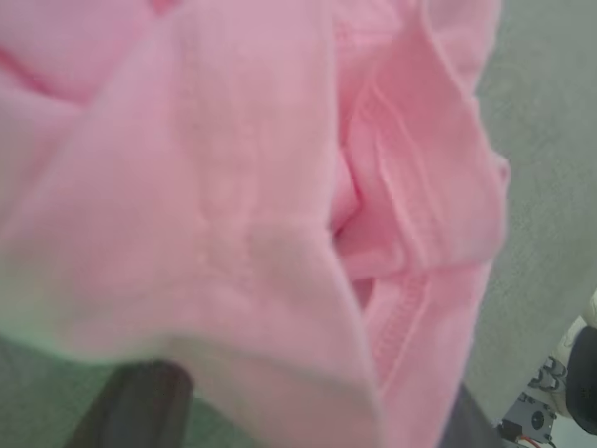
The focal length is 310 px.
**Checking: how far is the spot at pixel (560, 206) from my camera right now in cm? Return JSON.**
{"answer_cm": 18}

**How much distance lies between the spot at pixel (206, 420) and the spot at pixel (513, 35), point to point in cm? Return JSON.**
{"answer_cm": 25}

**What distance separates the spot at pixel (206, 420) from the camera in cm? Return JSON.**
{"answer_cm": 10}

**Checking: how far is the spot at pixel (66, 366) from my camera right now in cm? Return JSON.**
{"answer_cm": 8}

